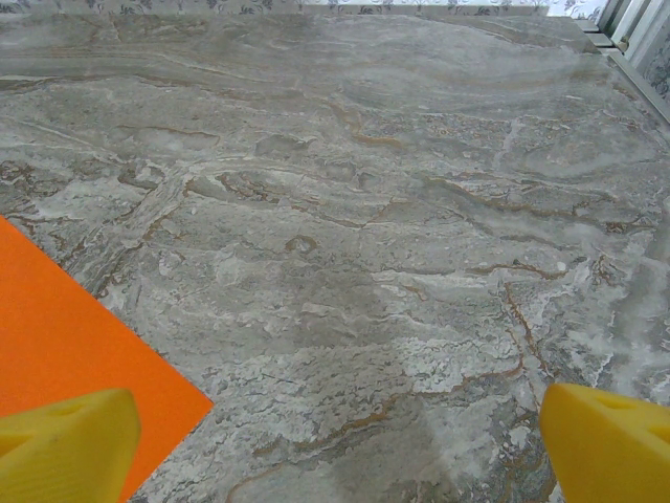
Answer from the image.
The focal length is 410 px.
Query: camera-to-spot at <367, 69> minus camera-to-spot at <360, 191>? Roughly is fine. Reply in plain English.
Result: By about 8 centimetres.
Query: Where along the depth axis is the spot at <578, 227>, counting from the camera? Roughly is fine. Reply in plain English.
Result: The camera is 21 centimetres from the spot at <578, 227>.
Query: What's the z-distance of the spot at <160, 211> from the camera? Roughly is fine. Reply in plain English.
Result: Roughly 21 centimetres.
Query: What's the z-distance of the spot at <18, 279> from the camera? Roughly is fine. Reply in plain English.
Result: Roughly 19 centimetres from the viewpoint.
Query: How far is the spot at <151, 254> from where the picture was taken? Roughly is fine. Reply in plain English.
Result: Roughly 20 centimetres.
